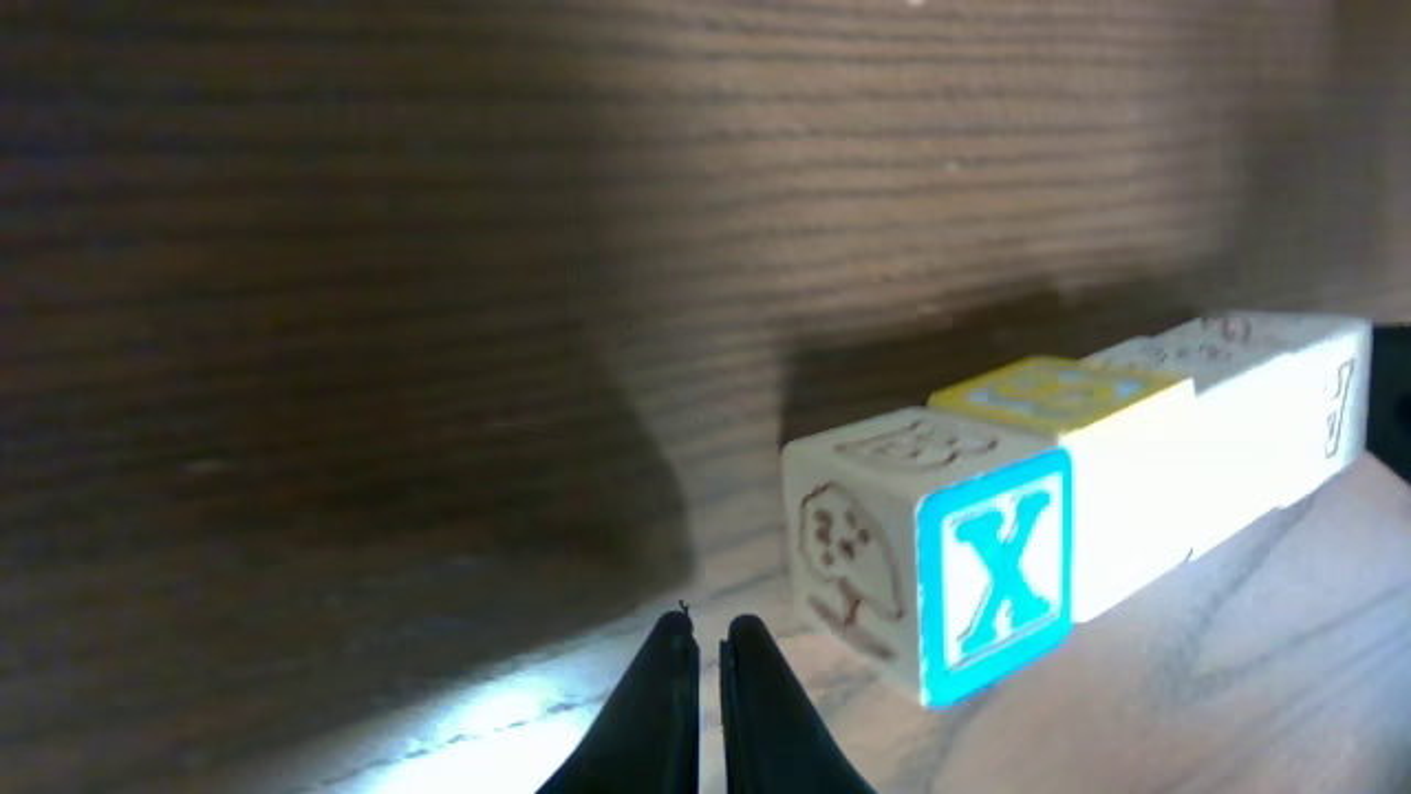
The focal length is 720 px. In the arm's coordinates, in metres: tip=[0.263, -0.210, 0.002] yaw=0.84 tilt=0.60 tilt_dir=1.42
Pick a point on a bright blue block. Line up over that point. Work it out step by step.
Bright blue block: at (993, 521)
Spot straight below the gripper: (660, 612)
Error right in the picture: about 0.031 m
Error up in the picture: about 0.019 m
Picture right, in the arm's axes = (cos(yaw), sin(yaw)) = (cos(0.84), sin(0.84)) = (0.667, 0.745)
Picture up, in the arm's axes = (-sin(yaw), cos(yaw)) = (-0.745, 0.667)
Move = error right * picture right + error up * picture up = 0.031 * (0.667, 0.745) + 0.019 * (-0.745, 0.667) = (0.007, 0.036) m
Target = tip + move = (0.263, -0.210) + (0.007, 0.036) = (0.270, -0.174) m
Length of the move = sqrt(0.007^2 + 0.036^2) = 0.037 m
Lined up before the move (within 0.02 m)? 0.037 >= 0.02, so no
